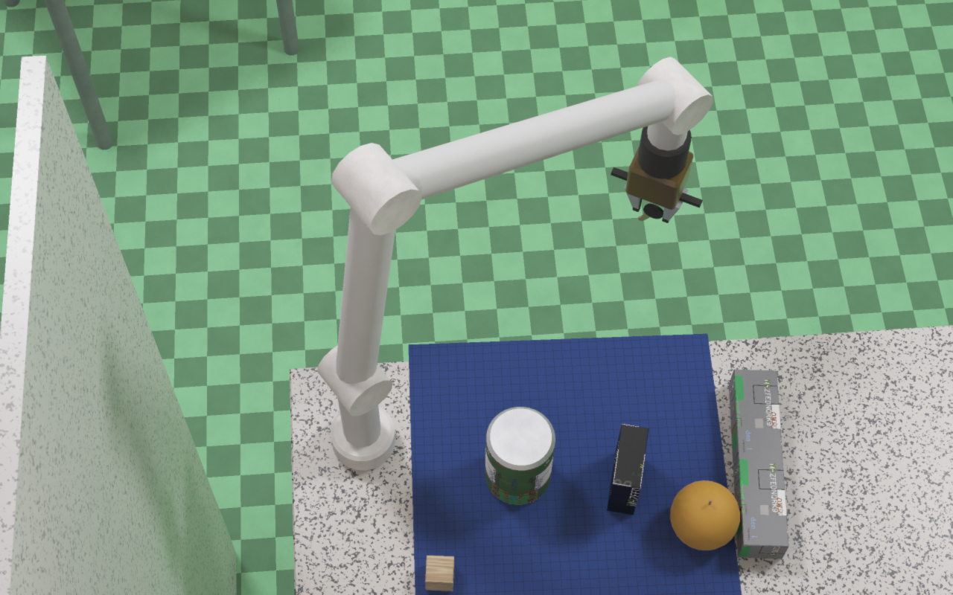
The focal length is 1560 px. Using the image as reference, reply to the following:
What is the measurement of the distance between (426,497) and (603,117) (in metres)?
0.50

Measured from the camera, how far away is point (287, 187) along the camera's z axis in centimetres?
270.7

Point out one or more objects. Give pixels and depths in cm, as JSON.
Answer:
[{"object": "can", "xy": [519, 455], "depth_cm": 165.3}, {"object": "block", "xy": [439, 573], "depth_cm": 167.4}]

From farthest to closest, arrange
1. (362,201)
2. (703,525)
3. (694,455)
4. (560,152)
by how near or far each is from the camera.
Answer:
(694,455) > (703,525) > (560,152) > (362,201)

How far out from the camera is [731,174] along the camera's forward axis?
2.73 m

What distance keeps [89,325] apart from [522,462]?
0.49m

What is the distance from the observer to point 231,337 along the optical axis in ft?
8.42

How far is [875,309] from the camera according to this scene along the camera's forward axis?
8.537 feet

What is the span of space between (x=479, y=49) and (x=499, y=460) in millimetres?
1356

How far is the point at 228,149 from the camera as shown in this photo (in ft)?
9.00

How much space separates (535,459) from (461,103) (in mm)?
1261

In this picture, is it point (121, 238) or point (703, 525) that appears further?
point (121, 238)

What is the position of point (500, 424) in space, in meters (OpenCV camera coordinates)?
(0.026, 0.136, 1.670)

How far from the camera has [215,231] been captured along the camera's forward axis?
2663mm

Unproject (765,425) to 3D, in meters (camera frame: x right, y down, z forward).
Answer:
(0.324, 0.143, 1.748)

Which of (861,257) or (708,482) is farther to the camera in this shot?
(861,257)

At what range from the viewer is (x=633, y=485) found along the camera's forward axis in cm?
166.8

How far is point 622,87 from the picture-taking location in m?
2.82
